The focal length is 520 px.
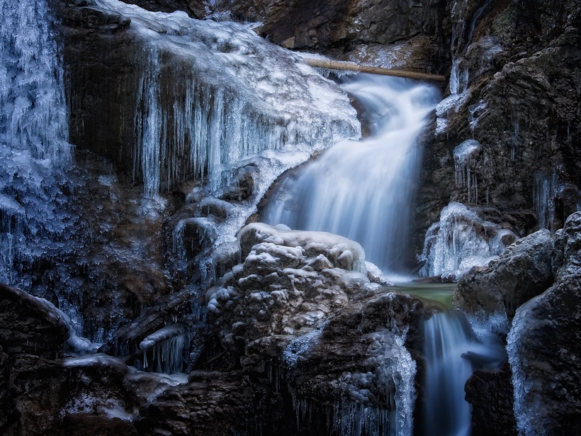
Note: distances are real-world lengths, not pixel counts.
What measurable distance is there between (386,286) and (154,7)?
36.8 feet

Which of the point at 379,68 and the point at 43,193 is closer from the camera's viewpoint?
the point at 43,193

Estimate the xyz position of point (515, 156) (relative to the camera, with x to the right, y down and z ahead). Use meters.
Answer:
(3.24, -0.89, 7.39)

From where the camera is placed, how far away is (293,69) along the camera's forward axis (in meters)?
11.4

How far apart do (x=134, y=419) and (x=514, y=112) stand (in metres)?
6.35

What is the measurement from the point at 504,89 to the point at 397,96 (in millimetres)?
3885

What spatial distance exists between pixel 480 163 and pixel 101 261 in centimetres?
574

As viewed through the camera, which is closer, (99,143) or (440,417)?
(440,417)

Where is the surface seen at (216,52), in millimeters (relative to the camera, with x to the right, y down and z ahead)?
(-1477, -3299, 10427)

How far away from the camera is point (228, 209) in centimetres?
827

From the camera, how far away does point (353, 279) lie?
5.35m

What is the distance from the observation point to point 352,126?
10357mm

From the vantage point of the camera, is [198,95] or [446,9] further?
[446,9]

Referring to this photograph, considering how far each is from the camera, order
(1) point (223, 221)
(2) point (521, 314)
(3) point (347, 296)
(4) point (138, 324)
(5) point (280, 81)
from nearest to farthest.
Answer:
(2) point (521, 314) < (3) point (347, 296) < (4) point (138, 324) < (1) point (223, 221) < (5) point (280, 81)

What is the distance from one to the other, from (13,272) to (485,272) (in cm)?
621

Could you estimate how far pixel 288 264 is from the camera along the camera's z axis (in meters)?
5.50

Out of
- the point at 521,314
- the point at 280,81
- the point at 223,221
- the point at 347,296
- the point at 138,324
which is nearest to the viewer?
the point at 521,314

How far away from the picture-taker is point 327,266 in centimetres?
549

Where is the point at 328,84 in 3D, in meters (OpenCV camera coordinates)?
(0.85, -2.98, 11.54)

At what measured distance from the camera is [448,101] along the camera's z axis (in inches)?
361

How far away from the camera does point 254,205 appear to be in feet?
28.0

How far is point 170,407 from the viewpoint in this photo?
498cm

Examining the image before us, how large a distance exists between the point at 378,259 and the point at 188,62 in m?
4.87
